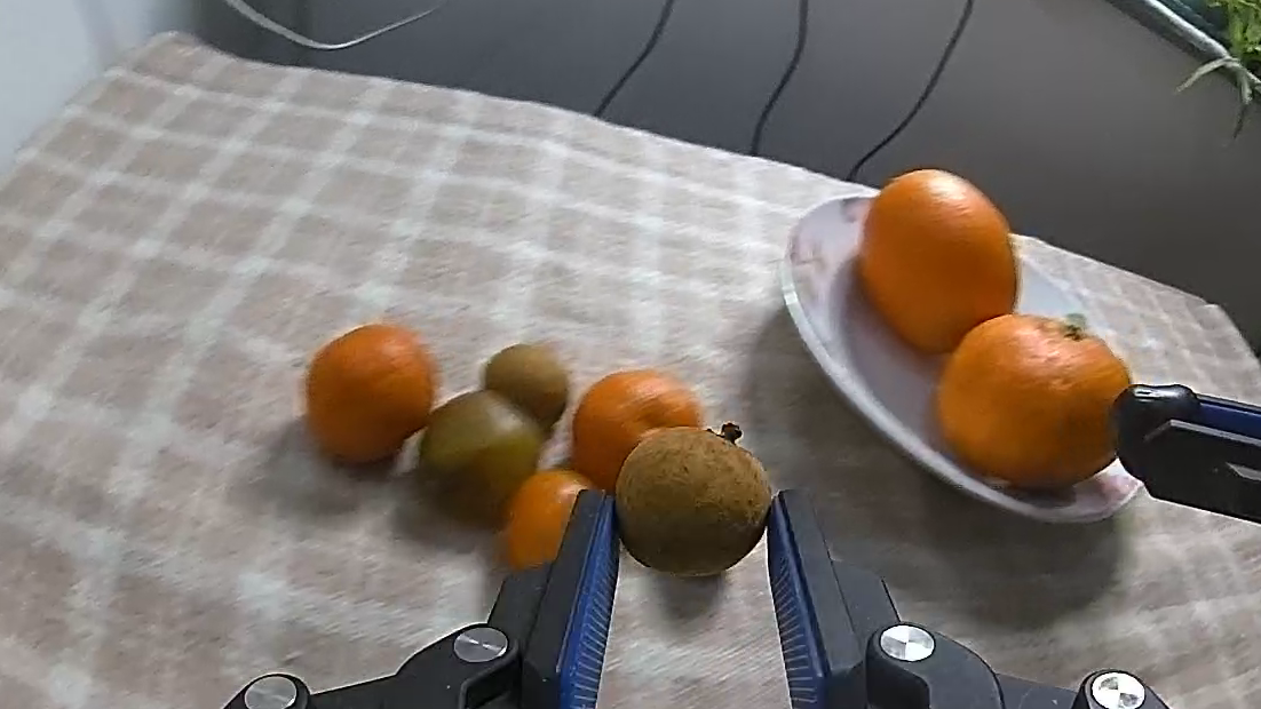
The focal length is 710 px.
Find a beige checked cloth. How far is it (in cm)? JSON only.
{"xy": [169, 522], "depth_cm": 14.0}
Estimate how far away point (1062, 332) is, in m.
0.221
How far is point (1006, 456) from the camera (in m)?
0.212
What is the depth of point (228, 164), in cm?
24.7
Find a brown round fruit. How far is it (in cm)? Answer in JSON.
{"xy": [481, 449], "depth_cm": 17.2}
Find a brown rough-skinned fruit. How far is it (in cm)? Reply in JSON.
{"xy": [691, 491], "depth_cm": 11.5}
